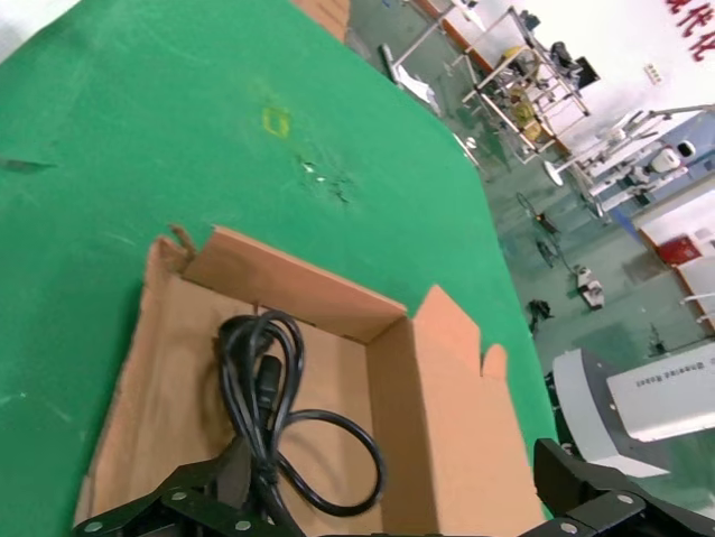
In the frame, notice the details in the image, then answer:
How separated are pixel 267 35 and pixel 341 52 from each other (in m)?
0.16

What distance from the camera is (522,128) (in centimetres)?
431.2

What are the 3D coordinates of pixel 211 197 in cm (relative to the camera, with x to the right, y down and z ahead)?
(-11.9, -5.8, 35.9)

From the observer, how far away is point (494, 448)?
16.98 inches

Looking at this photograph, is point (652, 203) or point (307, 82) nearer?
point (307, 82)

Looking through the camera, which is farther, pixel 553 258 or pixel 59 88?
pixel 553 258

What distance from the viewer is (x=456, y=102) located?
3991 mm

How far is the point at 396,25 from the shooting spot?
4045 mm

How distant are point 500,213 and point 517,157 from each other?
1.43 m

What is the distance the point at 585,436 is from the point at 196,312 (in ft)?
6.93

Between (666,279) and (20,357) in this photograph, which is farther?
(666,279)

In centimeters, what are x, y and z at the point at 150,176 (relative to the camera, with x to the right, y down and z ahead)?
(-15.5, -6.9, 32.9)

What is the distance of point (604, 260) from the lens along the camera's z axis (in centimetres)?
464.6

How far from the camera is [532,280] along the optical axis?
9.998 ft

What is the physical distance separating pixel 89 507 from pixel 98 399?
0.228ft

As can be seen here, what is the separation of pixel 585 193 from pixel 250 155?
5.92 m

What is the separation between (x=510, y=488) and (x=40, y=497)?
0.38 m

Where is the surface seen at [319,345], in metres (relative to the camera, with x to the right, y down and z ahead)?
(-0.031, 0.063, 0.357)

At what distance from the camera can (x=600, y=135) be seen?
5.08 meters

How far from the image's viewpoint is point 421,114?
2.590 ft

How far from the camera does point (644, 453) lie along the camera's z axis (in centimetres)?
204.0

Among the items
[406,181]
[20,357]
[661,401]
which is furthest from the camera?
[661,401]

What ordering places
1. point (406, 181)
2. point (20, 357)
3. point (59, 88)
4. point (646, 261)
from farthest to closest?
1. point (646, 261)
2. point (406, 181)
3. point (59, 88)
4. point (20, 357)
